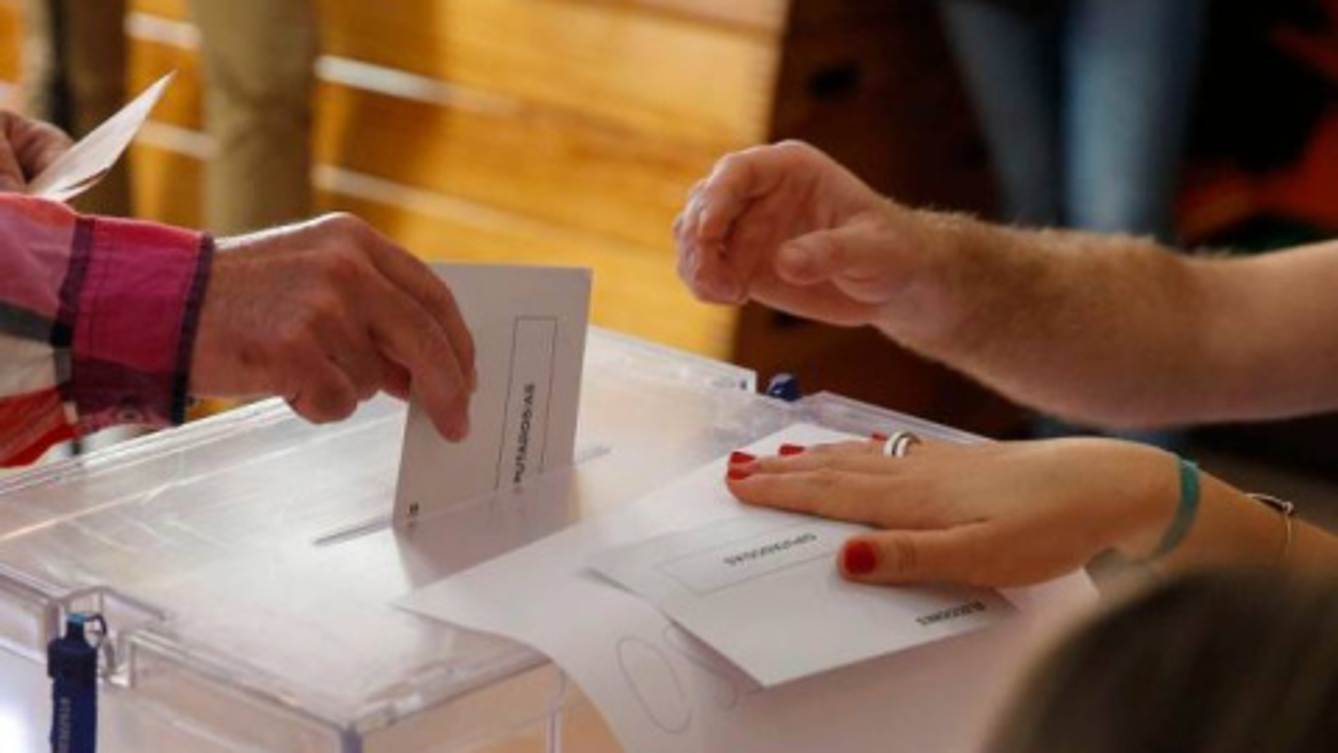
Query: Work out how far pixel x=85, y=640 is from the camera's viewpoint. [feet] Answer in JSON.
Result: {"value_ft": 3.8}
Query: Work out how far the white ballot envelope at pixel x=787, y=589 is from the camera's viewpoint. [feet] Answer in JSON.
Result: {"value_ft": 3.9}
Query: Work out how far the green bracelet is from the camera's viewpoint. [feet] Answer in JSON.
Result: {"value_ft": 4.1}
Query: Work out how far pixel x=570, y=628 is from the camera's viewpoint. [feet] Answer in JSON.
Result: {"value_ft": 3.8}
